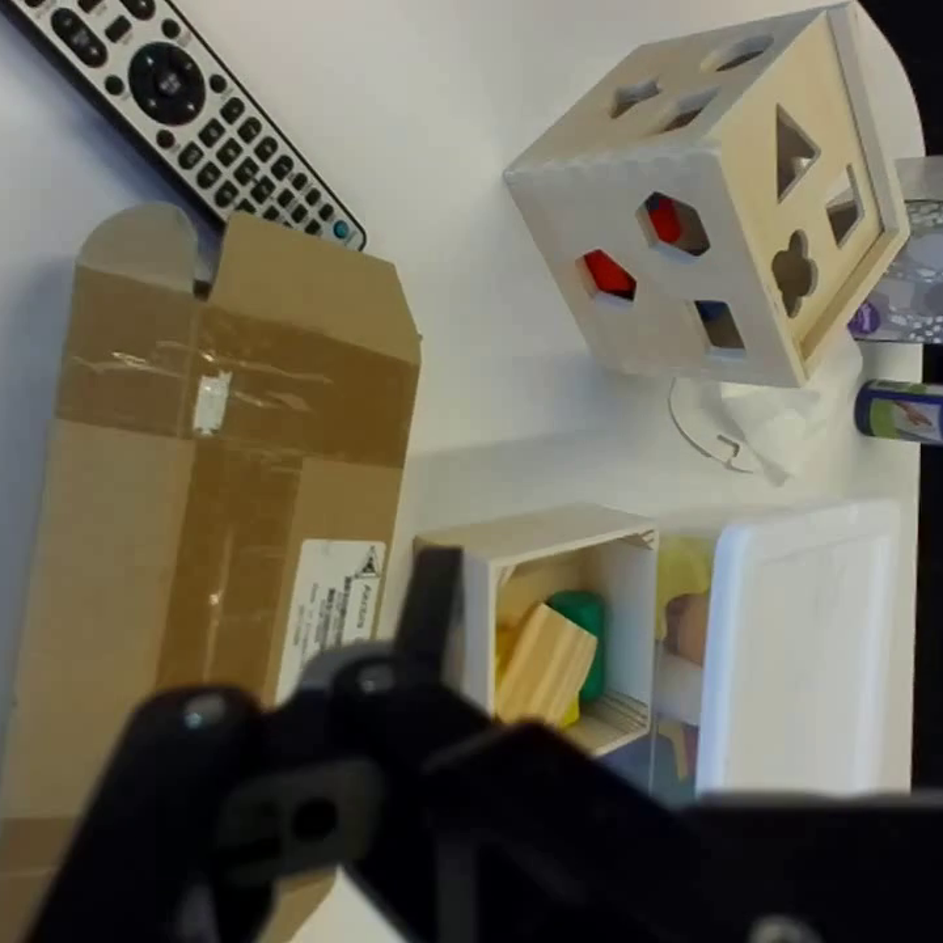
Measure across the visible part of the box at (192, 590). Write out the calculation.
True span: about 14.9 cm
Edges: (33, 567), (374, 618)
Span in pixels = sqrt((374 - 33)^2 + (618 - 567)^2) = 345 px
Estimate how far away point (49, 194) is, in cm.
37.5
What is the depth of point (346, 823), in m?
0.117
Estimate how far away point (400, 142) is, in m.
0.481
